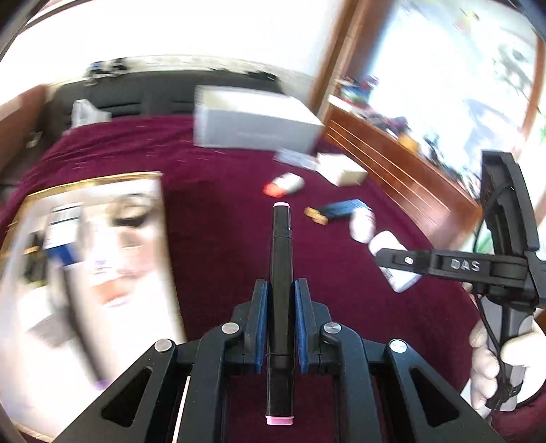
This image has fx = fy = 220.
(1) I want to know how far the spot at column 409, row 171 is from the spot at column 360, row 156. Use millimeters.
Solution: 329mm
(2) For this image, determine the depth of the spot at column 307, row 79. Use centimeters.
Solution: 163.8cm
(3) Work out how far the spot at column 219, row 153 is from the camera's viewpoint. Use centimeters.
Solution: 45.0cm
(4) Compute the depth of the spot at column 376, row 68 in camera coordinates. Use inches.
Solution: 43.3in
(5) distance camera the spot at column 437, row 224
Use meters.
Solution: 0.805m
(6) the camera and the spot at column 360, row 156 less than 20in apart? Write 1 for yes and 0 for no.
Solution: 0
